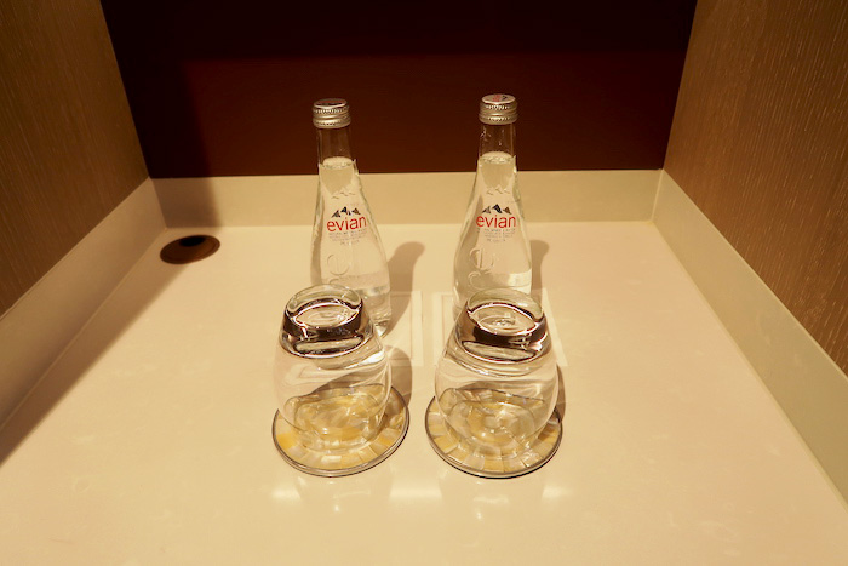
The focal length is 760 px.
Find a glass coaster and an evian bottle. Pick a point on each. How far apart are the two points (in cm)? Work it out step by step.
Glass coaster: at (349, 458), depth: about 53.5 cm
Evian bottle: at (345, 217), depth: about 61.1 cm
Difference across the image: about 17.7 cm
Depth difference = 61.1 - 53.5 = 7.6 cm
Straight-line distance = sqrt(difference across the image^2 + depth difference^2) = sqrt(17.7^2 + 7.6^2) = 19.3 cm
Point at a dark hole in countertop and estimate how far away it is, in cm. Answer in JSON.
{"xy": [189, 249], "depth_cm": 79.6}
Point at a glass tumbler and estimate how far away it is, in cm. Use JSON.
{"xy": [333, 387], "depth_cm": 55.2}
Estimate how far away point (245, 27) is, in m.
0.729
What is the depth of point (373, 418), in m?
0.547
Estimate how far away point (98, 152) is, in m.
0.718
